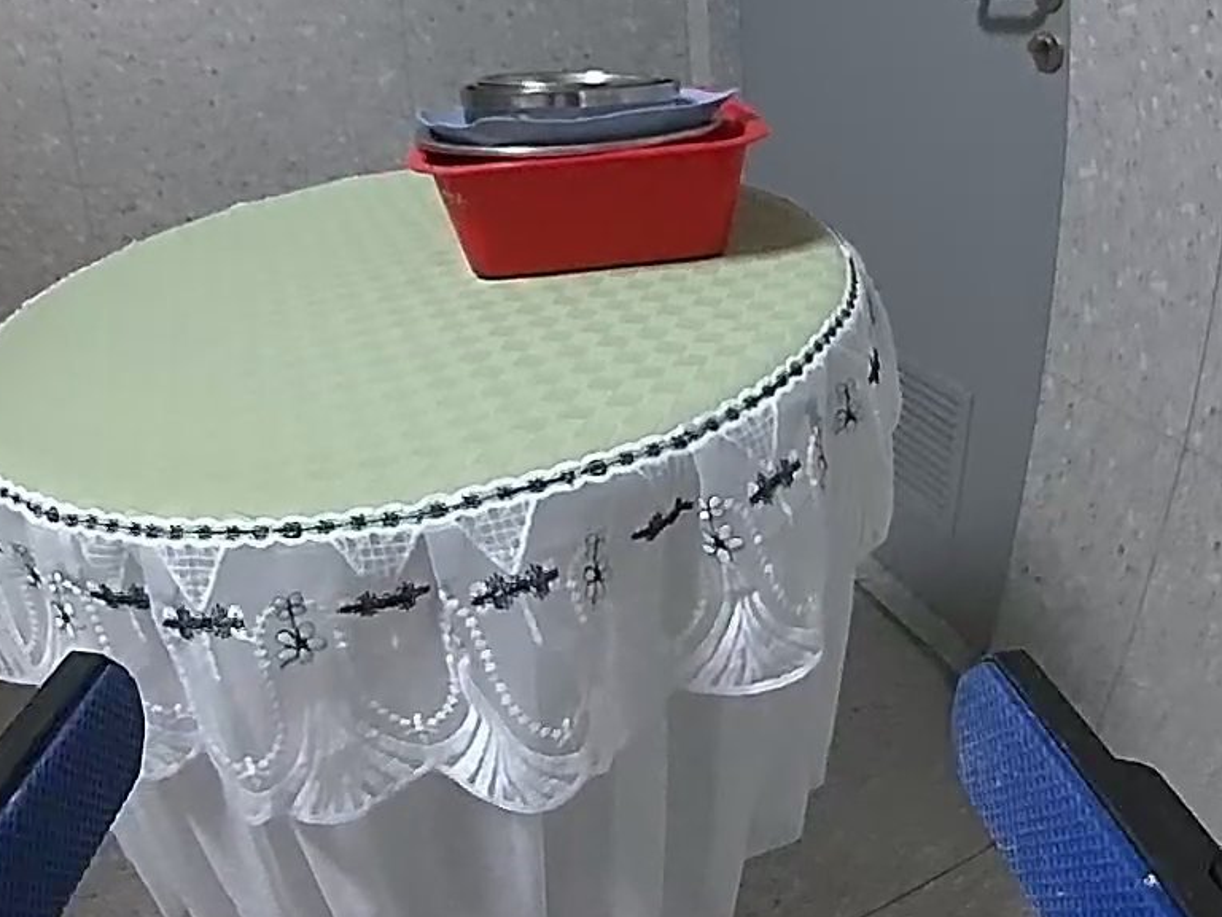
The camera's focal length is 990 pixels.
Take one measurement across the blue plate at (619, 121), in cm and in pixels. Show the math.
True span: about 18.3 cm
Edges: (425, 135), (718, 109)
Span in pixels = sqrt((718 - 425)^2 + (135 - 109)^2) = 294 px
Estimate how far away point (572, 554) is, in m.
0.400
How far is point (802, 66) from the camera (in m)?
1.621
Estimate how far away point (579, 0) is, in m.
1.728
